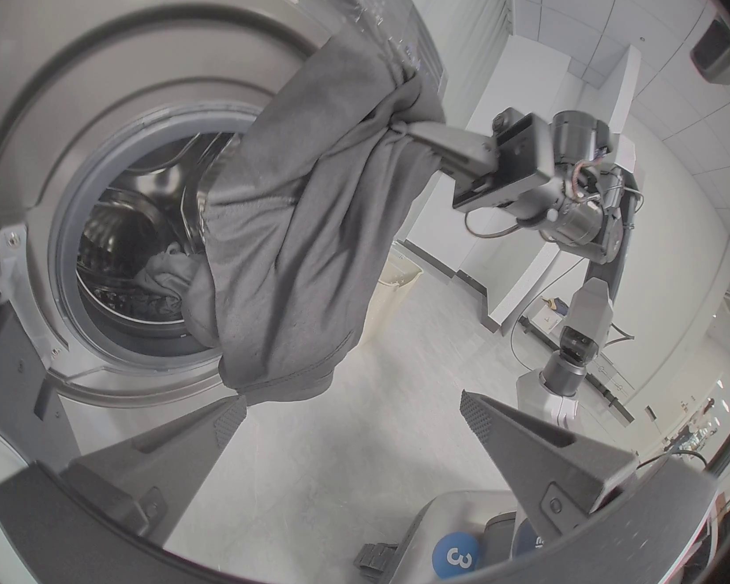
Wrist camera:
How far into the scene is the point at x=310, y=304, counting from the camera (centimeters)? That's 13.4 centimeters.
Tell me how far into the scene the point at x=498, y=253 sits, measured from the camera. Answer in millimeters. I'd estimate 2355 millimeters.
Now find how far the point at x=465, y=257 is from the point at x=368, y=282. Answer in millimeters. Just about 2521 millimeters.
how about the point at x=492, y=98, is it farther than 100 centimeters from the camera Yes.
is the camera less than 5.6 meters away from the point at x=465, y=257 Yes.
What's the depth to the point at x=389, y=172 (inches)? I'd estimate 5.4 inches.
